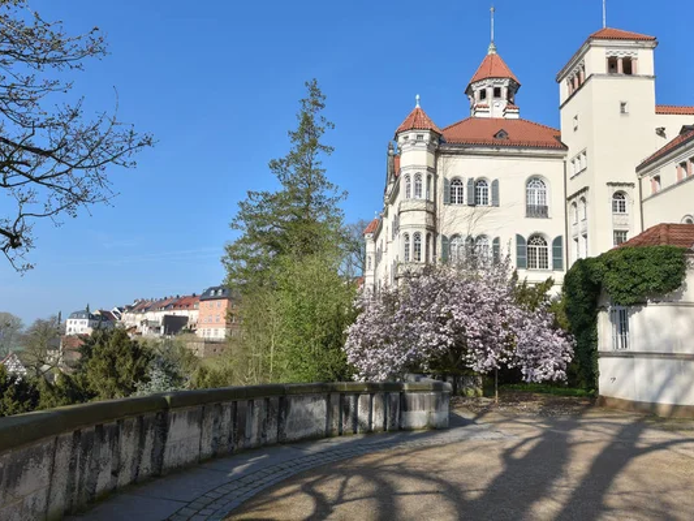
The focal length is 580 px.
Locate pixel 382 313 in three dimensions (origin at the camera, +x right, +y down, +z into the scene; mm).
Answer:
(1102, 1658, 18365)

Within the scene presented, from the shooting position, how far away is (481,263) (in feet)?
73.8

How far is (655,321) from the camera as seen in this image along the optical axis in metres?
15.7

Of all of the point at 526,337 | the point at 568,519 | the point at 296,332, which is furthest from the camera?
the point at 296,332

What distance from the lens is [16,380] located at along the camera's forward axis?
21189 millimetres

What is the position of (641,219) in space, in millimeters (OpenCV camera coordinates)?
(16477, -2298, 32971)

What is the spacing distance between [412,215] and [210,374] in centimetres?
1753

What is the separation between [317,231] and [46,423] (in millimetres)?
31599

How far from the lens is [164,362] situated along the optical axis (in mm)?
21016

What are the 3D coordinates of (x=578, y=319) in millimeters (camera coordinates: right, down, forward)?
(7766, 1986, 19697)

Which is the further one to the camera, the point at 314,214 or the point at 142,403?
the point at 314,214

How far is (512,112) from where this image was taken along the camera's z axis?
4739cm

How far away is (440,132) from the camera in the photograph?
3786 centimetres

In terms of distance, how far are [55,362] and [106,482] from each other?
1002 inches

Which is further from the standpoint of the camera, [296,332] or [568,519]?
[296,332]

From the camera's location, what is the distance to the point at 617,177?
33.4 metres

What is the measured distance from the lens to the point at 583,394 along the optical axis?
69.6 ft

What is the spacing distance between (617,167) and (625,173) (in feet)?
1.85

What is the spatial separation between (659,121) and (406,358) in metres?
26.5

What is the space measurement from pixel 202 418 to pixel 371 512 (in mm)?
2569

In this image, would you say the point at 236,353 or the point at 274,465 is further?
the point at 236,353

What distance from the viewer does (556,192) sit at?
1477 inches

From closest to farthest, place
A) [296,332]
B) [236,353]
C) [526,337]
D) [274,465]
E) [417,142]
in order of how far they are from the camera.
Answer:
[274,465] → [526,337] → [296,332] → [236,353] → [417,142]
